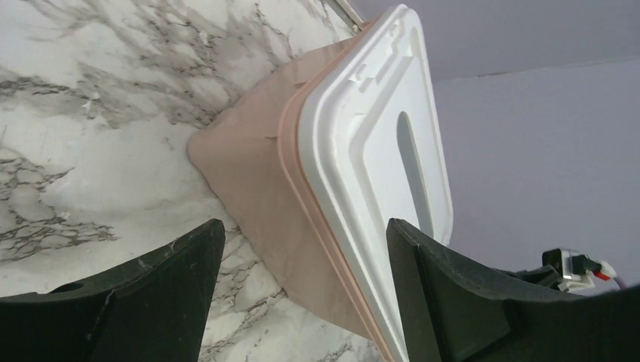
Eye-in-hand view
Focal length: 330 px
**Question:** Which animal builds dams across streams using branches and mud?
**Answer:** The beaver

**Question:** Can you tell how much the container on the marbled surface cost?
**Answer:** No, I can't tell its price from what I see.

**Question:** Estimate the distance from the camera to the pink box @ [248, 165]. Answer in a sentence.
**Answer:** Its depth is about 9.0 inches.

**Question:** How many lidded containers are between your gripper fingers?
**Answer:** One

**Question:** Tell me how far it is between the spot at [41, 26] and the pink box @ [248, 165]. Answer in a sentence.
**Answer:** My estimate is 5.9 inches.

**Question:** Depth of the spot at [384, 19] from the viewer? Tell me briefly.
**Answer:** Close to 10.0 inches.

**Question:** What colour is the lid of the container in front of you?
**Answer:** White

